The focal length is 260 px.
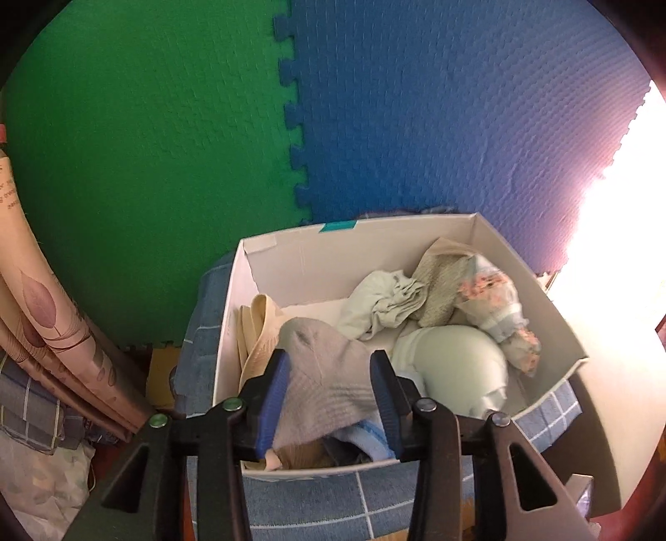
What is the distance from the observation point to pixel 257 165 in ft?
1.205

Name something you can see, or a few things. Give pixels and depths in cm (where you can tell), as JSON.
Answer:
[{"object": "grey knitted garment", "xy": [325, 374]}, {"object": "white cardboard box", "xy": [300, 266], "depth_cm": 28.9}, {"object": "pale green bra", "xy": [453, 366], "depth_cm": 18.0}, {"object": "blue checked cloth", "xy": [333, 503], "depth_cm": 16.3}]

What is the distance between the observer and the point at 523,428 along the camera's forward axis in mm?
181

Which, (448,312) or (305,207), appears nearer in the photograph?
(448,312)

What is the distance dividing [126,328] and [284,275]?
56.8cm

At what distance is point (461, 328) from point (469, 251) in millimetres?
87

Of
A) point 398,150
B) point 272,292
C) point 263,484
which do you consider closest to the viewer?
point 263,484

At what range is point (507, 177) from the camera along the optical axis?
0.424m

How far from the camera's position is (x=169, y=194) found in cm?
36.2

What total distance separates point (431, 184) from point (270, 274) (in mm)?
350

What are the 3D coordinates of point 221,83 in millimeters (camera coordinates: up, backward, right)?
(288, -254, -152)

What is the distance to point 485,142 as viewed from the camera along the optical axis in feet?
1.201

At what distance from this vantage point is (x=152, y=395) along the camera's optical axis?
1.551 ft

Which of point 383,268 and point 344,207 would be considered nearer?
point 383,268

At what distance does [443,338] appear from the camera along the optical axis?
0.686 feet

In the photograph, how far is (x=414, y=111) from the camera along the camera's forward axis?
0.324m

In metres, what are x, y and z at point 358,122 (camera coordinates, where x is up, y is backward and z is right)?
(0.253, -0.336, 0.046)

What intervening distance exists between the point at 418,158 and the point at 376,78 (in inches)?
6.49
